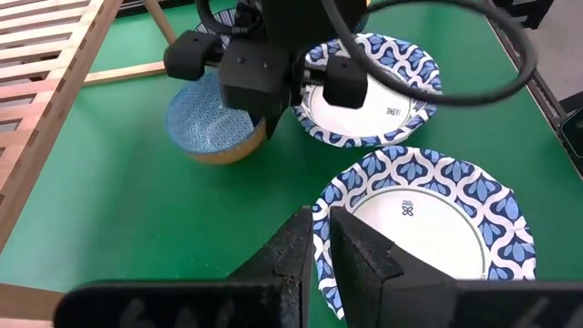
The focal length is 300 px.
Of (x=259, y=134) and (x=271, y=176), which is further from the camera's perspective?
(x=271, y=176)

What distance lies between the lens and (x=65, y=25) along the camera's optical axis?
0.951 feet

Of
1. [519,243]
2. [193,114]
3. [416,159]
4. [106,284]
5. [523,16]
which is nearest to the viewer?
[106,284]

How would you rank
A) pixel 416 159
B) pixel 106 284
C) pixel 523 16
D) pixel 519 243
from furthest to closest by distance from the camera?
1. pixel 523 16
2. pixel 416 159
3. pixel 519 243
4. pixel 106 284

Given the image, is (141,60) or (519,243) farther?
(141,60)

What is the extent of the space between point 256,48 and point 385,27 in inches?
12.39

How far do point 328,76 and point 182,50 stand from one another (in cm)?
13.5

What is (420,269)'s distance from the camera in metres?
0.062

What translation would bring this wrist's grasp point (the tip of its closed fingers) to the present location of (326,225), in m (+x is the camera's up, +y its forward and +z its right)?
(-0.039, 0.185, 0.022)

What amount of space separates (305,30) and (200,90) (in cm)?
23.8

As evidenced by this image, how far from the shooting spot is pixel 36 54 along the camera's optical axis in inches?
10.68

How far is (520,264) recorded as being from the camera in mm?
237

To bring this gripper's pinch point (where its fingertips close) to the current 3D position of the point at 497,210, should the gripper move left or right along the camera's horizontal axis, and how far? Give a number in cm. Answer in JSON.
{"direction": "right", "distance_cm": 17.2}

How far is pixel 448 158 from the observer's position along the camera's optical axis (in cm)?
28.6

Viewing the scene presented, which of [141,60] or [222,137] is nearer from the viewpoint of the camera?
[222,137]

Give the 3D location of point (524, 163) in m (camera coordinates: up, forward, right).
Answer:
(0.004, 0.323, 0.255)

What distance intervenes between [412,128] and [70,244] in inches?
17.09

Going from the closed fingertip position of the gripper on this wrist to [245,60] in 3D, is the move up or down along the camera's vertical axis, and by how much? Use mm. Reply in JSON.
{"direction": "up", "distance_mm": 102}

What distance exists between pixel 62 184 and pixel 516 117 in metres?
0.606

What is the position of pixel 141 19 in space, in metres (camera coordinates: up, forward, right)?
(0.299, 0.592, -0.309)

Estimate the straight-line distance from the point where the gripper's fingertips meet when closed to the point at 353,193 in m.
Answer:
0.204

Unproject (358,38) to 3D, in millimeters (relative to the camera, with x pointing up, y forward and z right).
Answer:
(175, 400, 87)

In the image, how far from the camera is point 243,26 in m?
0.239

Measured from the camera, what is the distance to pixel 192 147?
348 millimetres

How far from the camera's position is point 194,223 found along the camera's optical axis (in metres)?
0.359

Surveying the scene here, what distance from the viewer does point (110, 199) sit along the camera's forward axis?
39.1 cm

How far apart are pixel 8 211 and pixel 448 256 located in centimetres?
36.0
